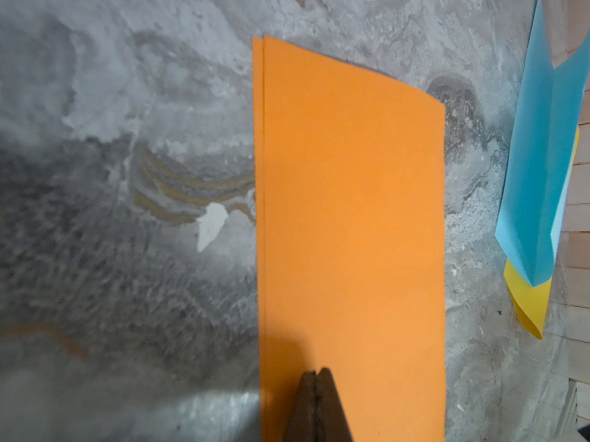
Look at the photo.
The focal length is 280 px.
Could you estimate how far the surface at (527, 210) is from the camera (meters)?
0.236
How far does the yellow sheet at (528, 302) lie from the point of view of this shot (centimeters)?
24.6
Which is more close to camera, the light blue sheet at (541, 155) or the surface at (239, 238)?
surface at (239, 238)
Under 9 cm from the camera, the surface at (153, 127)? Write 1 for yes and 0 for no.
1
